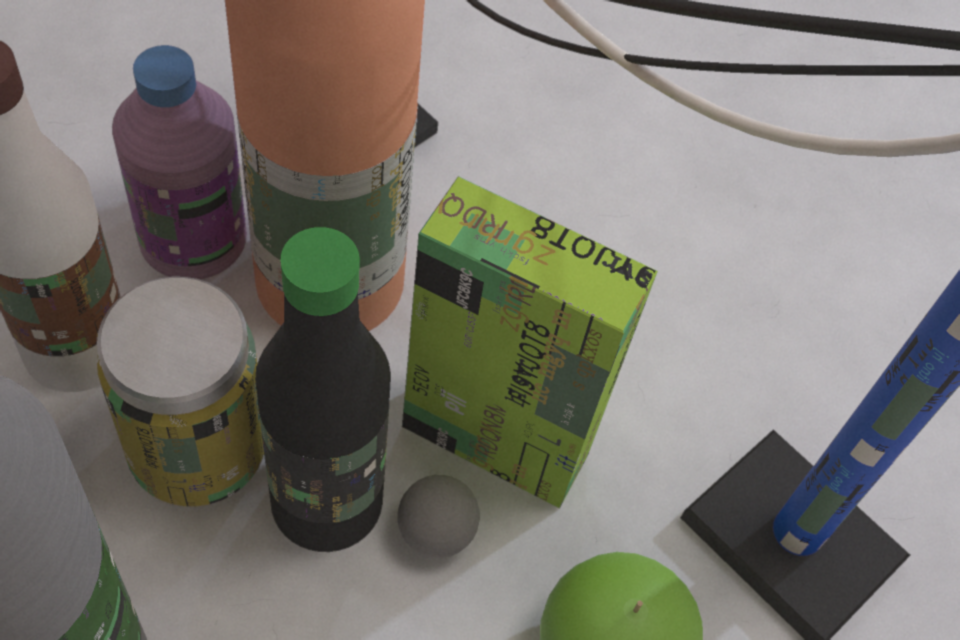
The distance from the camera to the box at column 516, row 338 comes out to 582 mm.
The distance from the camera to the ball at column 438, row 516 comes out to 645 mm.
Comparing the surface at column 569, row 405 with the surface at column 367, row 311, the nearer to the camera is the surface at column 569, row 405.
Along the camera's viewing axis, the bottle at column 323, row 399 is 542 mm out.
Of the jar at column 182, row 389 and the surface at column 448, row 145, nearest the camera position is the jar at column 182, row 389.
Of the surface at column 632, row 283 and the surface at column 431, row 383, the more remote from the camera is the surface at column 431, row 383.
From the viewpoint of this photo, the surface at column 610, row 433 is 725 mm away.
